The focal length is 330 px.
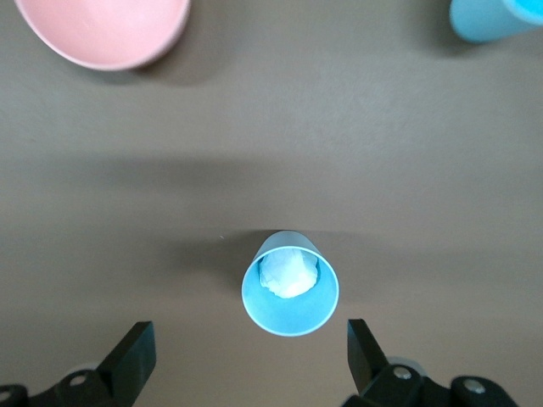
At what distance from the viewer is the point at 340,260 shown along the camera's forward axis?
0.337 m

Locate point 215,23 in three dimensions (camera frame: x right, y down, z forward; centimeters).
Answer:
(-5.2, -16.5, 29.6)

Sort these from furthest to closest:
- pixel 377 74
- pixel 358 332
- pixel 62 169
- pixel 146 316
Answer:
1. pixel 146 316
2. pixel 62 169
3. pixel 377 74
4. pixel 358 332

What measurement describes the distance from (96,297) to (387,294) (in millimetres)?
311

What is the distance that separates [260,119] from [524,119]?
9.81 inches

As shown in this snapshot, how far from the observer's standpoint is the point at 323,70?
0.991ft

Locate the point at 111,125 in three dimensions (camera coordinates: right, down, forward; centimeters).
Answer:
(-15.7, -7.7, 31.6)

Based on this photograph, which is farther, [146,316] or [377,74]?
[146,316]

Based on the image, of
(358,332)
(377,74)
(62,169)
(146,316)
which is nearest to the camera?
(358,332)

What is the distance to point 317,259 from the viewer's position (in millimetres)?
307

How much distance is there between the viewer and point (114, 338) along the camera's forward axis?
362mm

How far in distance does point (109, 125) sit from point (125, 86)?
4.0cm

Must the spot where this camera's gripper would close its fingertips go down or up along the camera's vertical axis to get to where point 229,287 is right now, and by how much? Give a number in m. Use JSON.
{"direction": "down", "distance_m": 0.028}

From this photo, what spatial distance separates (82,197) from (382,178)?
0.300m

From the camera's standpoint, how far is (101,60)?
0.268 metres

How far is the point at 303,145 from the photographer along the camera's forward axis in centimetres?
31.5

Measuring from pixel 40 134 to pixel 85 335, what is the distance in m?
0.220

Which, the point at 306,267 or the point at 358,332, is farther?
the point at 306,267

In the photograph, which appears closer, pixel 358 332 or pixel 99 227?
pixel 358 332

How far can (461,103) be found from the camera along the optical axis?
0.999ft

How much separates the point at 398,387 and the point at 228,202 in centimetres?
25.2

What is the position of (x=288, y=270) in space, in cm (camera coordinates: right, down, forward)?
(1.4, 6.2, 30.7)

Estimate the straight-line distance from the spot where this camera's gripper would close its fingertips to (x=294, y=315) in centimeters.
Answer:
13.0

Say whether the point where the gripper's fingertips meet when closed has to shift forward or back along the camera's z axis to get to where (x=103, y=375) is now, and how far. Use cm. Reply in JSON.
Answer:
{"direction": "back", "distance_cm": 5.3}

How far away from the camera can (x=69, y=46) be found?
10.33 inches

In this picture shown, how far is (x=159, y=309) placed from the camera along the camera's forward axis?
1.158 feet

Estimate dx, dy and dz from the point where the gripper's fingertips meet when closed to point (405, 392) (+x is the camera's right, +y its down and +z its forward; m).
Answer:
(0.049, -0.005, -0.070)
